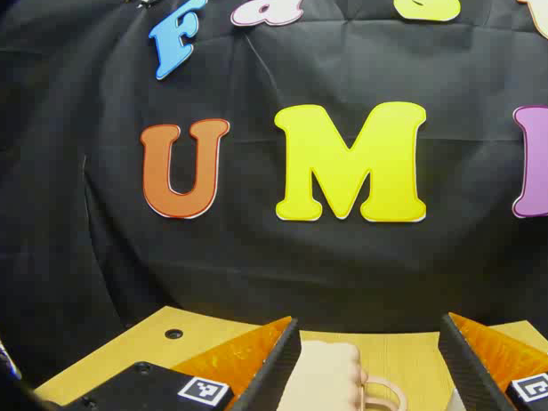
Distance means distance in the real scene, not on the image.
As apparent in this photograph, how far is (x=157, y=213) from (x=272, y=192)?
1.165 ft

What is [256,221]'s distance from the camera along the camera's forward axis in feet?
2.117

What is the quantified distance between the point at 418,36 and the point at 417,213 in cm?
47.3

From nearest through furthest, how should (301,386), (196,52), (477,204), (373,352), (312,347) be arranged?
1. (301,386)
2. (312,347)
3. (477,204)
4. (373,352)
5. (196,52)

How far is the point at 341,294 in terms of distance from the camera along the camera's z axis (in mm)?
595

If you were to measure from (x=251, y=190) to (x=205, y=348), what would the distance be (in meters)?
0.446

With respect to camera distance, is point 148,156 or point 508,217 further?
point 148,156

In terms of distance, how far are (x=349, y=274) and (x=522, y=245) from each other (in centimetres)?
40.6

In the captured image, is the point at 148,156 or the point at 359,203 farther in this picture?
the point at 148,156

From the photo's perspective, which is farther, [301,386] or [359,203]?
[359,203]

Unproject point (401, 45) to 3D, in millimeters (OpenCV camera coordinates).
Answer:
(253, -416, 495)

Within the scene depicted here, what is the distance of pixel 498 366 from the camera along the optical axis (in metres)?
0.060

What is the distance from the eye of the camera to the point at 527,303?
17.22 inches

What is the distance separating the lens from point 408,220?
0.520m

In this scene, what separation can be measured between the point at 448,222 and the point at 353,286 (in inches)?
10.32

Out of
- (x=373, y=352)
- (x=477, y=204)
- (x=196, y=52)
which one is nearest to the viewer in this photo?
(x=477, y=204)

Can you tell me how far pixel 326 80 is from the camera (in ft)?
1.856

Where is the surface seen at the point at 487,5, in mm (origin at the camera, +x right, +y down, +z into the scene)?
(465, -597, 384)

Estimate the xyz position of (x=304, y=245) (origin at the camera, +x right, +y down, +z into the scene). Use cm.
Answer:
(6.4, 9.7, 60.6)

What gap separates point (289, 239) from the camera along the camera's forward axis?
618 mm

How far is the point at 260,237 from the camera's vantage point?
645mm

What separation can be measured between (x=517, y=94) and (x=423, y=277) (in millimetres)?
523

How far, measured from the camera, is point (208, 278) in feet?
2.343
